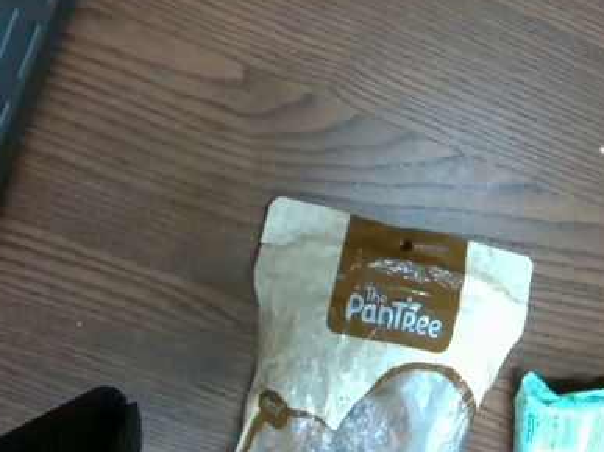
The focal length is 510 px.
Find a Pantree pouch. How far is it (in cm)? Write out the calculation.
Pixel: (394, 303)
Edge pixels: (258, 360), (477, 402)
Apparent size = √((477 − 258)² + (402 − 360)²) = 223 px
True size ≈ 12.6 cm
Depth = focal length × true size / apparent size = 510 × 12.6 / 223 = 28.8 cm
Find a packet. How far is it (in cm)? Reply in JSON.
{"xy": [578, 427], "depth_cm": 28.9}
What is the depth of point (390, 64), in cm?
29.1
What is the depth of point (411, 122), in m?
0.294
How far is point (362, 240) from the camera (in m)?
0.277
